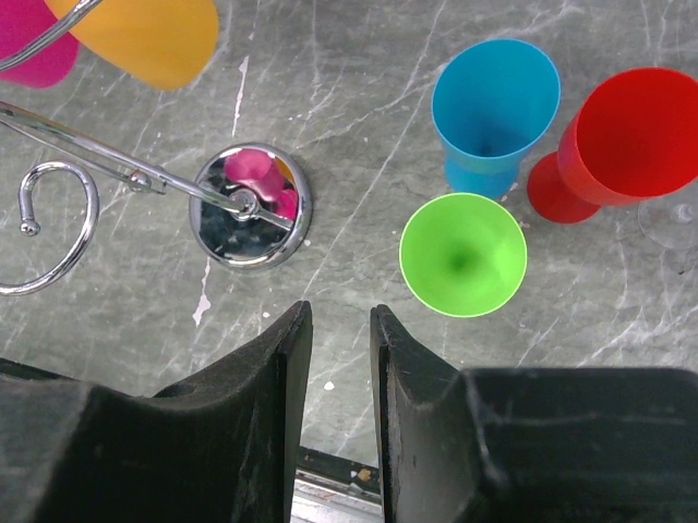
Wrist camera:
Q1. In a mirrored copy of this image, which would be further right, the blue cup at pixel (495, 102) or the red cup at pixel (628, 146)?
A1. the blue cup

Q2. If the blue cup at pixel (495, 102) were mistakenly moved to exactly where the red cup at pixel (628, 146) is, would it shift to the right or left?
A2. right

